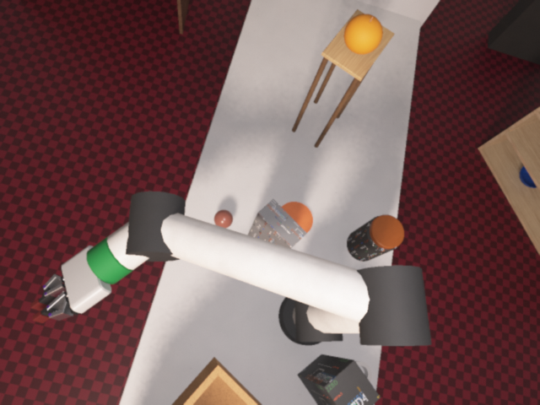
Question: please estimate depth for the box near <276, 226>
Give it in inches.
Answer: 28.2

Question: Is it the case that the ball near <224, 218> is closer to the camera than the spot at <527, 82>?
Answer: yep

Question: What depth would a depth sensor at the camera report for the jar near <375, 238> (inches)?
Answer: 30.8

Question: quick q: the spot at <377, 89> farther from cam than the spot at <360, 234>?
Answer: yep

Question: The box near <276, 226> to the jar near <375, 238>, how far (inches)?
Answer: 8.4

Question: how about the spot at <305, 320>, is it farther than 50 inches from the camera
Answer: nope

Question: Verify: the spot at <115, 400> has smaller depth from the camera than the spot at <85, 274>.
Answer: nope

